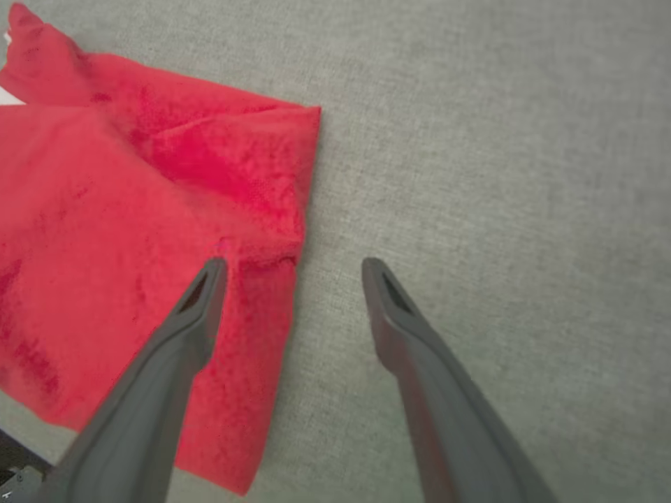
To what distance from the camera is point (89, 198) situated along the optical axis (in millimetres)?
134

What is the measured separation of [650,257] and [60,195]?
0.246 meters

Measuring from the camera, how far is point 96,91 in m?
0.160

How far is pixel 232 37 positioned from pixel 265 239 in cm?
12.6

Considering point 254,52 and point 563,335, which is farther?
point 254,52

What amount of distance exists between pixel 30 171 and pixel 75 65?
6.6 cm

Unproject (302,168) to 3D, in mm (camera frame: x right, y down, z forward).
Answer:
(-15, -37, 151)

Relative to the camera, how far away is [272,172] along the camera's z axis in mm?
146

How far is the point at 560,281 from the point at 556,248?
0.044 feet

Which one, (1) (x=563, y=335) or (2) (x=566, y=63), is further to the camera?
(2) (x=566, y=63)

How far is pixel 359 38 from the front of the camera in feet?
0.585

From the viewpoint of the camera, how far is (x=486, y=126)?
16.2 cm

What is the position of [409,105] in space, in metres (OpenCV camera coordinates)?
(0.035, -0.069, 0.166)

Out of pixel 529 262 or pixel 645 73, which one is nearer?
pixel 529 262

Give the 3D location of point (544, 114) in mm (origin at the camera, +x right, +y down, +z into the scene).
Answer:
(94, -62, 164)

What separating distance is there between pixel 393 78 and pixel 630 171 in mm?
111

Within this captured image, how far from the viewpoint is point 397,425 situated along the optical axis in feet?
0.455

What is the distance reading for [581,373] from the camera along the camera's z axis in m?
0.139

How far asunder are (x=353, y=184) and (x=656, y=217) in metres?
0.125

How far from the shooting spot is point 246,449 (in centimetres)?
13.2

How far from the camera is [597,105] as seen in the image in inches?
6.52
